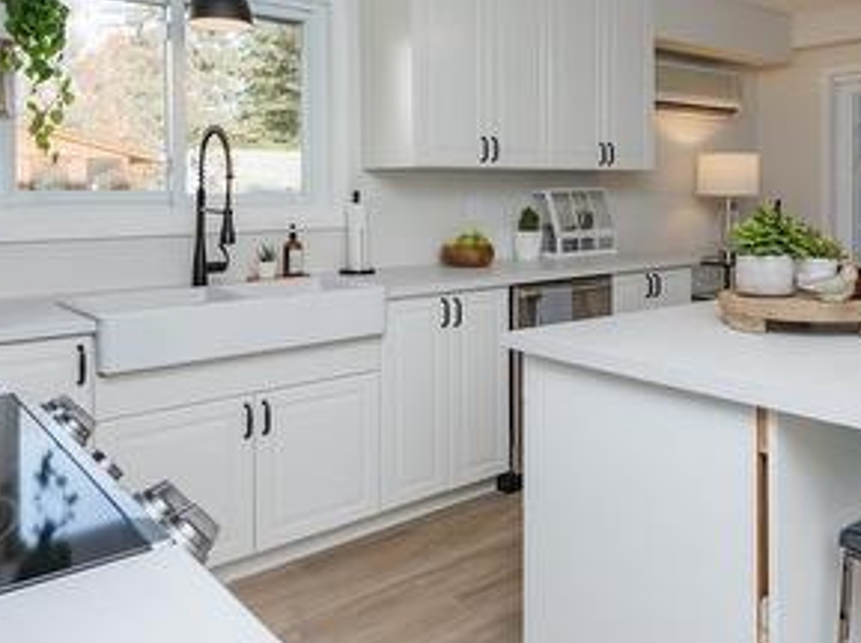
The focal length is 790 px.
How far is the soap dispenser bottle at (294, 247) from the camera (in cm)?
314.5
